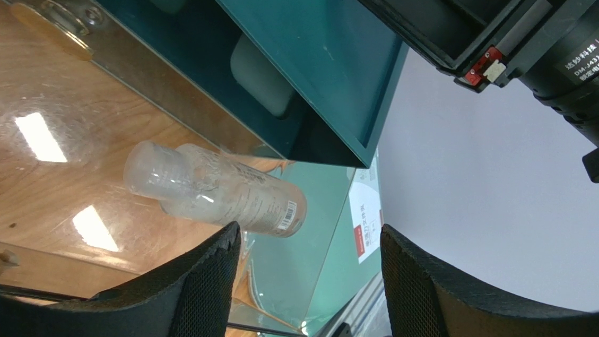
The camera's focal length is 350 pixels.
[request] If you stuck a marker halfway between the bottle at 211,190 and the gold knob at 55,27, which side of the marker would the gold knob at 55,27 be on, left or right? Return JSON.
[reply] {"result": "left"}
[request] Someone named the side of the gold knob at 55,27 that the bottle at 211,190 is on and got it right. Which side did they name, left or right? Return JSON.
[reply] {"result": "right"}
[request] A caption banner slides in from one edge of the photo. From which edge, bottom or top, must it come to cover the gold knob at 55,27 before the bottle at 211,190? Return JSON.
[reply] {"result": "top"}
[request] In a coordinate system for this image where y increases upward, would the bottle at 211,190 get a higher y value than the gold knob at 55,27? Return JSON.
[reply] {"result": "no"}
